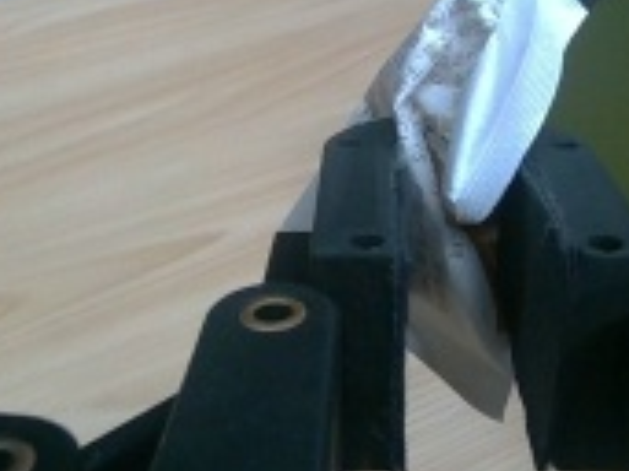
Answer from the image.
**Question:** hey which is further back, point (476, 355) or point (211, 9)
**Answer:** point (211, 9)

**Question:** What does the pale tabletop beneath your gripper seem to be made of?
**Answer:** Wood or wood-effect laminate

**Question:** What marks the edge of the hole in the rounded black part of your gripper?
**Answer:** A brassy, gold-coloured ring runs around the hole.

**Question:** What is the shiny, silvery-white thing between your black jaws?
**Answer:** It looks like a crinkled packet or wrapper.

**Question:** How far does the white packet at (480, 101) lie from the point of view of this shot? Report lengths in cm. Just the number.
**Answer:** 9.5

